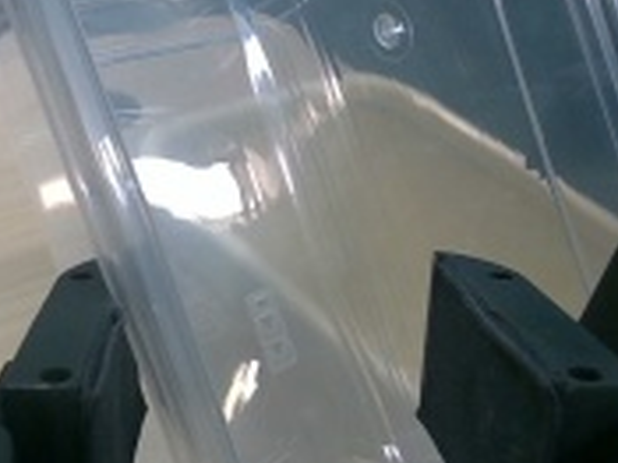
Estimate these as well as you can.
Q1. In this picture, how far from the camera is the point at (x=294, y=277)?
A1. About 188mm.

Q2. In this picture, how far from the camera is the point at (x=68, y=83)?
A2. About 88mm.

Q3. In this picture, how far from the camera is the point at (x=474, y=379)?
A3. About 88mm.

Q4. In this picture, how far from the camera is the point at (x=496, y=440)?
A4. About 82mm.

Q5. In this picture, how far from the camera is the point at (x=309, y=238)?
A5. About 191mm.

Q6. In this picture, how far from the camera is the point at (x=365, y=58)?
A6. About 196mm.

